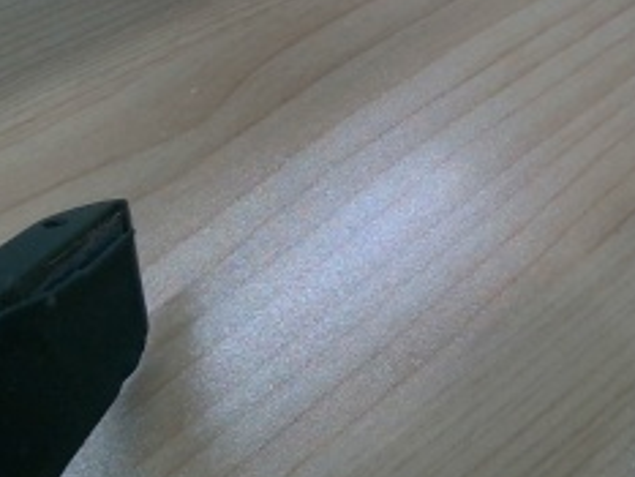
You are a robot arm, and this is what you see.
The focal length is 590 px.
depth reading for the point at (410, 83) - 13.0 cm
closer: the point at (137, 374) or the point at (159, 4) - the point at (137, 374)
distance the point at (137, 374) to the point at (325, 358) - 3.3 cm
